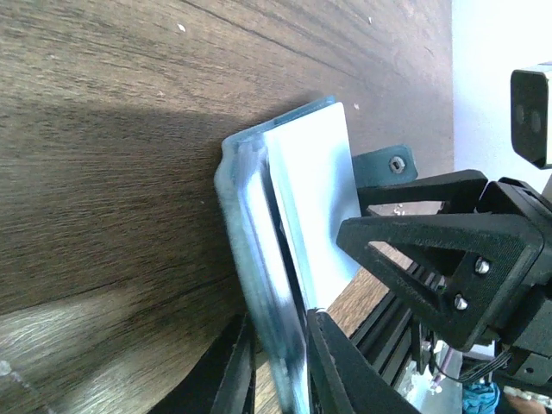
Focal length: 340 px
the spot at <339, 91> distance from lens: 21.4 cm
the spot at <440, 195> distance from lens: 19.5 cm
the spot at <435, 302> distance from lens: 16.1 cm
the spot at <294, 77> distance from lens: 16.9 cm
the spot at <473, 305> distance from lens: 14.5 cm
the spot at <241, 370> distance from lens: 6.9 cm
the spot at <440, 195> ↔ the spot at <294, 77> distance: 10.7 cm
